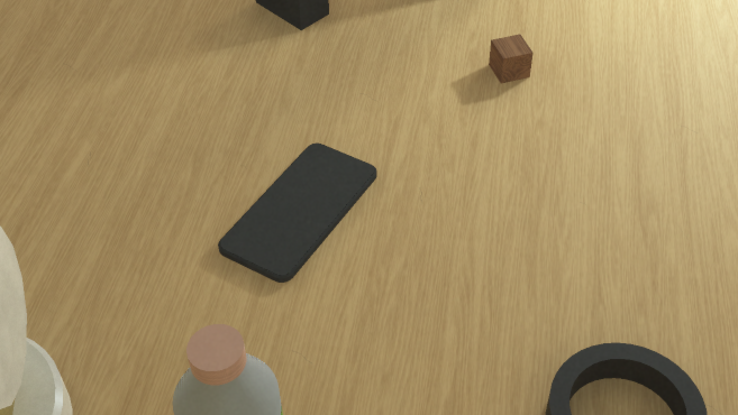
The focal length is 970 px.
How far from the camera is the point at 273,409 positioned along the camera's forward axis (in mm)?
543

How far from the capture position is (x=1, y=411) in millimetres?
615

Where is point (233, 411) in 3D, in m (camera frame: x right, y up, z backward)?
(-0.073, -0.109, -0.526)

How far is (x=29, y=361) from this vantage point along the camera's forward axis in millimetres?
658

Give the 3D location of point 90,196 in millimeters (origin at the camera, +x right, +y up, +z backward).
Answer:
(-230, 9, -809)

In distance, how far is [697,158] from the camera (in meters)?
0.83

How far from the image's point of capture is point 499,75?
0.90 meters

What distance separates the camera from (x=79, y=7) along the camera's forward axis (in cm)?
99.1

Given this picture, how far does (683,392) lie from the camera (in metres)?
0.65

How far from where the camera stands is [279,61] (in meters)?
0.93

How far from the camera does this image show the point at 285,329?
2.346 feet

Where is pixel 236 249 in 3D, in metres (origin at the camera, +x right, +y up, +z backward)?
(-0.102, -0.032, -0.757)
